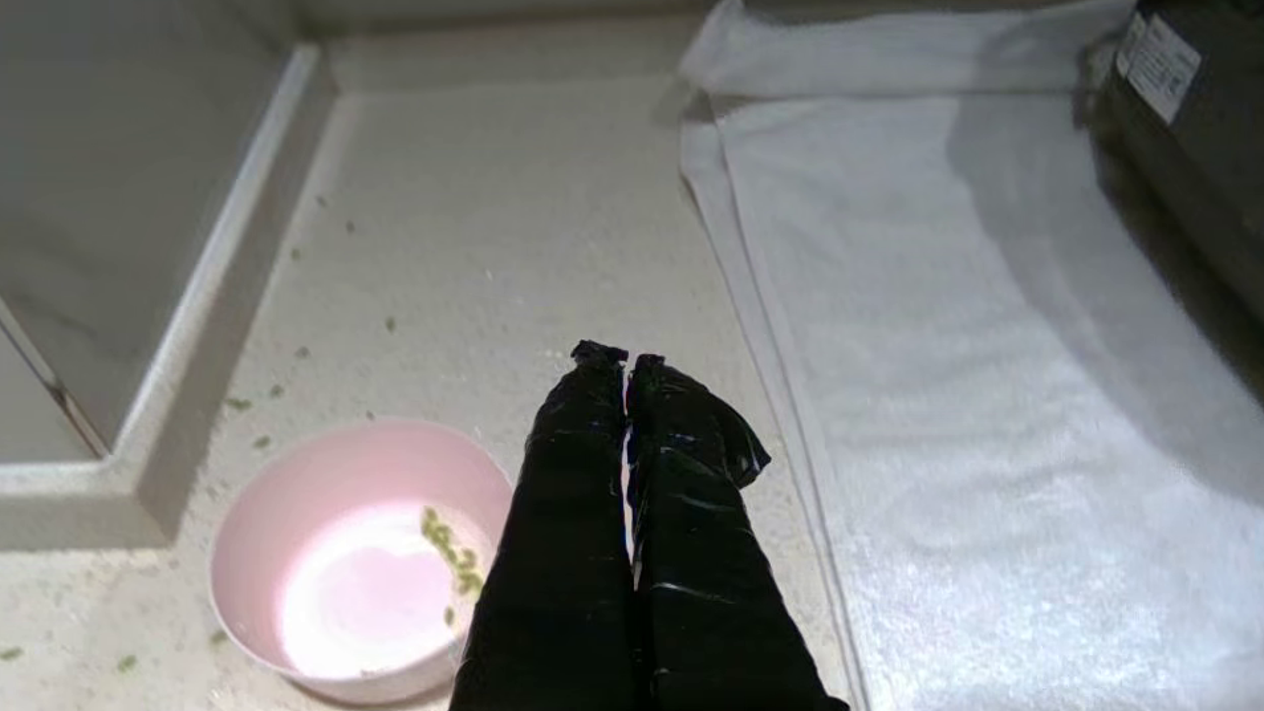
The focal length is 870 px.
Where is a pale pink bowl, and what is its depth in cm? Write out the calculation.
Pixel: (329, 579)
Endpoints: (230, 510), (452, 583)
Size in pixels = √((452 − 230)² + (583 − 510)²) = 234 px
Actual size ≈ 9.3 cm
Distance from the camera = focal length × actual size / size in pixels = 870 × 9.3 / 234 = 34.6 cm
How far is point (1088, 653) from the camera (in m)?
0.32
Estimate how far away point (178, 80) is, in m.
0.44
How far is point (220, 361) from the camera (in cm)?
43.4
